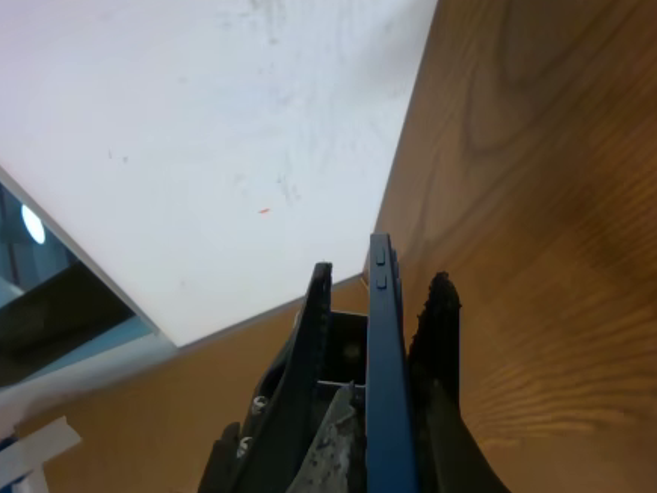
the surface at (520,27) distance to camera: 313 millimetres
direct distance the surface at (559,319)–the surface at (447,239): 168 millimetres
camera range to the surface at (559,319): 385 millimetres
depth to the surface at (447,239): 527 millimetres
